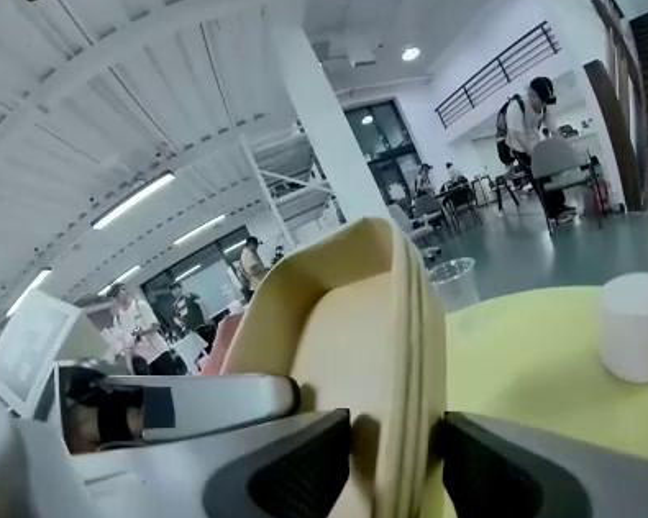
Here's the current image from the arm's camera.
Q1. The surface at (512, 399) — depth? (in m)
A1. Somewhere near 0.200 meters.

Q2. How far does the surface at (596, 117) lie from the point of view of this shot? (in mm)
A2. Approximately 1088 millimeters.

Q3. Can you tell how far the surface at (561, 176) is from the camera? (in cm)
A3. The surface at (561, 176) sits about 134.7 centimeters away.

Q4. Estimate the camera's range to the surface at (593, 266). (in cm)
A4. 91.0 centimeters or so.

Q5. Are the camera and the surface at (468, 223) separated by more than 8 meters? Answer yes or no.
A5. No.

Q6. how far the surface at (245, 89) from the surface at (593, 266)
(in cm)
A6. approx 343.9 centimeters

